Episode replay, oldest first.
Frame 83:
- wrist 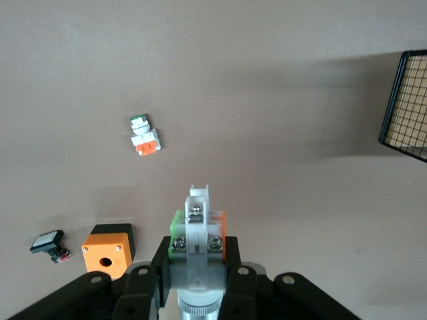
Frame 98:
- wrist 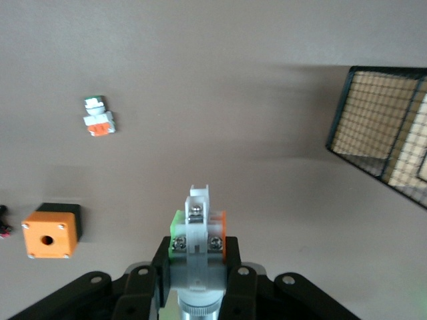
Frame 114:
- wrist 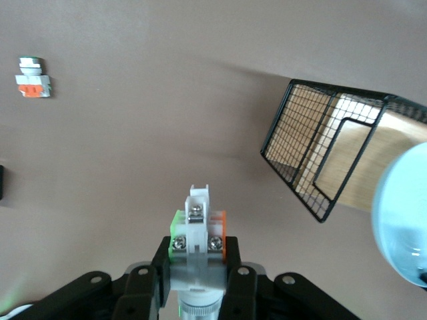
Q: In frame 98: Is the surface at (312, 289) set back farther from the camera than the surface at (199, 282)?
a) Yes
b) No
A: b) No
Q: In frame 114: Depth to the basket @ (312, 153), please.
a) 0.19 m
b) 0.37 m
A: b) 0.37 m
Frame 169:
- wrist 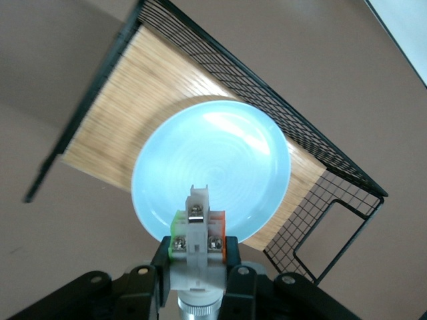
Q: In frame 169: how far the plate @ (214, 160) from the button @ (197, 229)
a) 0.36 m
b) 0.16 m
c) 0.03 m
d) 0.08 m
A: b) 0.16 m
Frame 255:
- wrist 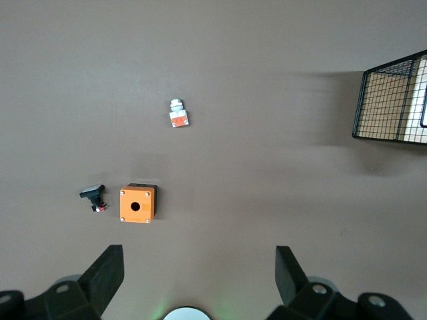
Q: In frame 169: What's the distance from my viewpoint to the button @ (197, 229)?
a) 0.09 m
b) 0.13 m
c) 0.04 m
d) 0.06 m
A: b) 0.13 m
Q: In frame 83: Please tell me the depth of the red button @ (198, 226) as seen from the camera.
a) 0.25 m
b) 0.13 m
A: b) 0.13 m
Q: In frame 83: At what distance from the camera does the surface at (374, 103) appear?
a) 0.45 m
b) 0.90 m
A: a) 0.45 m
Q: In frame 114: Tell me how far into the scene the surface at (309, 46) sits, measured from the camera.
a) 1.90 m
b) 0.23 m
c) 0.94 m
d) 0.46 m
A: d) 0.46 m
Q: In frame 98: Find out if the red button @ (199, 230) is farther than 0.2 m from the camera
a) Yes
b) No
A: b) No
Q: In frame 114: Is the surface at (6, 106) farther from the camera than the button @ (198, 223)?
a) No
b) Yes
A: b) Yes
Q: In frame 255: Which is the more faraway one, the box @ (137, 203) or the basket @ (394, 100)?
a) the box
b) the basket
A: a) the box
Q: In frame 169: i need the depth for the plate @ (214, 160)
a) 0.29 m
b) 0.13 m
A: a) 0.29 m
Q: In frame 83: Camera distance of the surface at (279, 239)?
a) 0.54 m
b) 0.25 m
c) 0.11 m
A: a) 0.54 m
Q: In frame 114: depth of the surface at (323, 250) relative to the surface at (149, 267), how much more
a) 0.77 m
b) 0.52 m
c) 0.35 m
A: b) 0.52 m
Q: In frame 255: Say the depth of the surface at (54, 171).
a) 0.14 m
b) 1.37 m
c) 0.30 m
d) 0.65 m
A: d) 0.65 m
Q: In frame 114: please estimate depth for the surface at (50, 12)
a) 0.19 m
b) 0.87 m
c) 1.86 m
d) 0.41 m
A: d) 0.41 m
